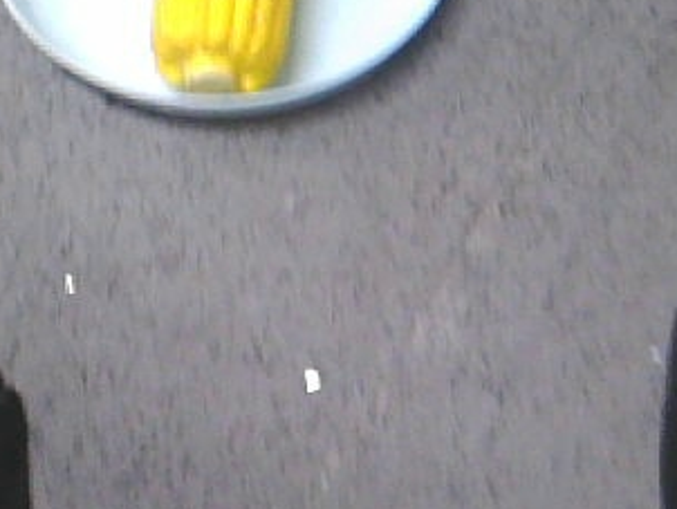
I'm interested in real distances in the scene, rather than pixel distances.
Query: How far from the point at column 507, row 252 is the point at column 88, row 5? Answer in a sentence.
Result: I get 18.9 centimeters.
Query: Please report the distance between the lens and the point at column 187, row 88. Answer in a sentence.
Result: Its depth is about 38.9 centimeters.
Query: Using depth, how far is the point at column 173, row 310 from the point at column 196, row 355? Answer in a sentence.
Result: I get 1.8 centimeters.
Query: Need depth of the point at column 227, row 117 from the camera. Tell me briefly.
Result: Somewhere near 40.8 centimeters.
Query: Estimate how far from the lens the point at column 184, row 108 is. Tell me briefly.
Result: Maybe 39.3 centimeters.
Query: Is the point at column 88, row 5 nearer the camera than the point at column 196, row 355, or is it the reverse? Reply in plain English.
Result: The point at column 196, row 355, by the look of it.
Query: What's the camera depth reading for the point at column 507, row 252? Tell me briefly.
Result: Looks like 38.6 centimeters.
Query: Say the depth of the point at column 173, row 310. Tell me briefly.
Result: 37.2 centimeters, roughly.
